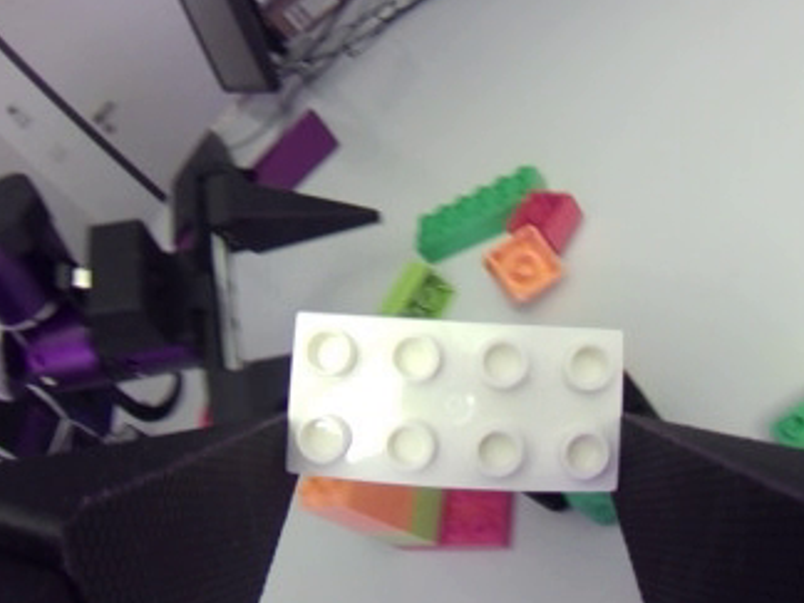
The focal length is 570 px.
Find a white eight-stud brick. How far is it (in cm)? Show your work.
Position in the image: (457, 393)
Endpoints: (291, 395), (620, 414)
Size in the image = √((620 - 291)² + (414 - 395)²) = 330 px
Real size ≈ 6.8 cm
Distance = focal length · real size / size in the image = 570 · 6.8 / 330 = 11.7 cm
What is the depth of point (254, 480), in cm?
9.0
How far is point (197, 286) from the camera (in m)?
0.247
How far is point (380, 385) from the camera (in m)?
0.113
